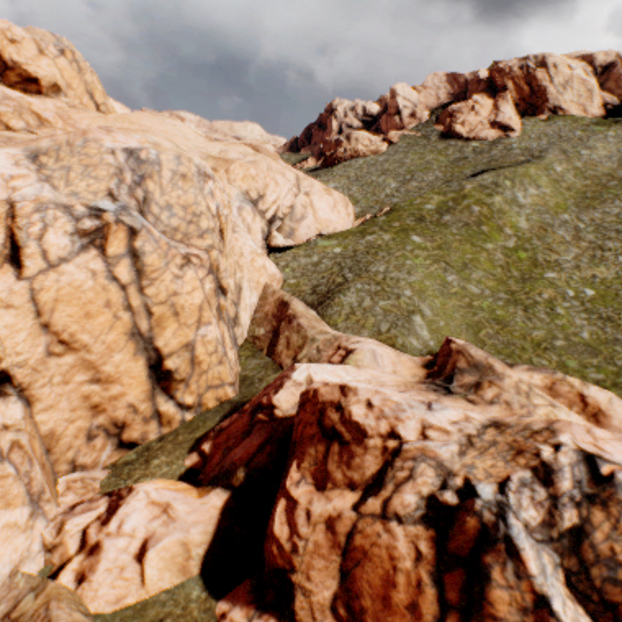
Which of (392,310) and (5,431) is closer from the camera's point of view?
(5,431)

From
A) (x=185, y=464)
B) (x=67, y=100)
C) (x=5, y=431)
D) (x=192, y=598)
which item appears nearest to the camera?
(x=192, y=598)

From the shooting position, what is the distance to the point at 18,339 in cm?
2136

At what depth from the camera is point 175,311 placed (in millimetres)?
26901

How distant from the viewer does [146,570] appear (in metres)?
19.6

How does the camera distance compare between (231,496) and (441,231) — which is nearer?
(231,496)

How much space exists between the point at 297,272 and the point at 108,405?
2100 centimetres

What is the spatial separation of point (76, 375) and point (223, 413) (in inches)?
327

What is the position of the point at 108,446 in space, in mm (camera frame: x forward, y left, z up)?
(26056, 9667, -6333)

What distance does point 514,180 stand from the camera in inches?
2243

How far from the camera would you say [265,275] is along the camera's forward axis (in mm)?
40009

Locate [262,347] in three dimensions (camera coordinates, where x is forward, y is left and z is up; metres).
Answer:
(35.02, 3.15, -2.27)

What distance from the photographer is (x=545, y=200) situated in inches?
2185

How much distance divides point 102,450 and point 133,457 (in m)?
1.51

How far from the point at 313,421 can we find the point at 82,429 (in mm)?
11255

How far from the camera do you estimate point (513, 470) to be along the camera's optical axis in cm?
1619

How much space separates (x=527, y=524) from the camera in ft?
49.4

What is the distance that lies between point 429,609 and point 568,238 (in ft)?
142

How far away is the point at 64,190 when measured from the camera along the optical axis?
2373 cm

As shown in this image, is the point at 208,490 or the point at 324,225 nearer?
the point at 208,490

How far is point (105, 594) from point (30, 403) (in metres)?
8.04

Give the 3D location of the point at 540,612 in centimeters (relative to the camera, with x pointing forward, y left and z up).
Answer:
(1378, -575, -744)

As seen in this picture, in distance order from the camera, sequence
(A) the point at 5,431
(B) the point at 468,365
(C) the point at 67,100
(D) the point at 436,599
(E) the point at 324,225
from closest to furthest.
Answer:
(D) the point at 436,599, (A) the point at 5,431, (B) the point at 468,365, (C) the point at 67,100, (E) the point at 324,225
